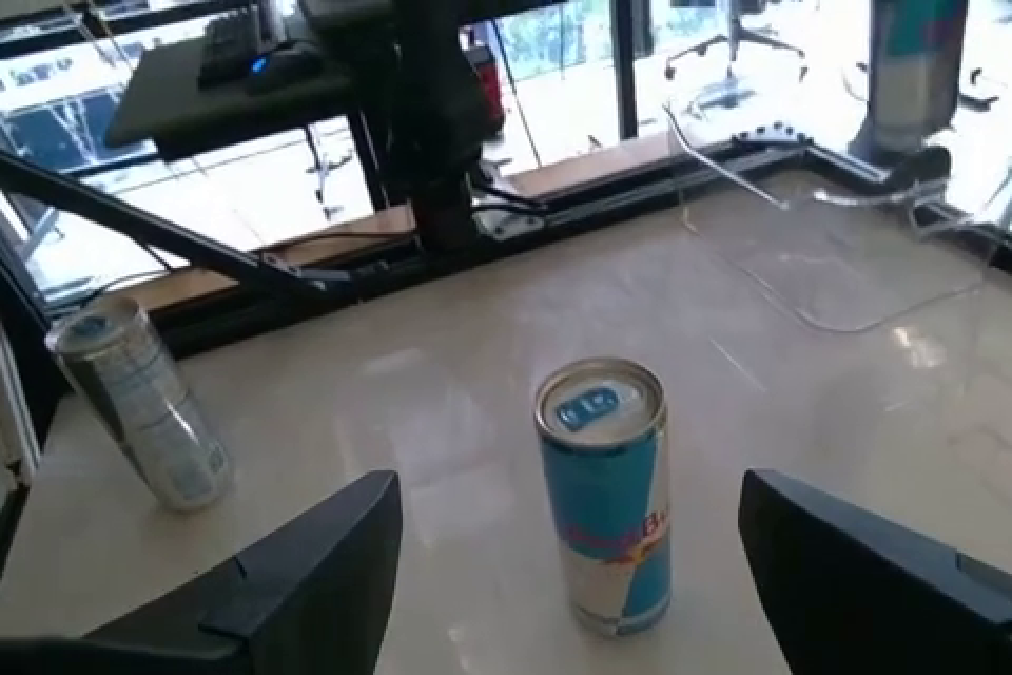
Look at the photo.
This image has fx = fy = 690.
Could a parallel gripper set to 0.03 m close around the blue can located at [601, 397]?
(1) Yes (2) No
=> 2
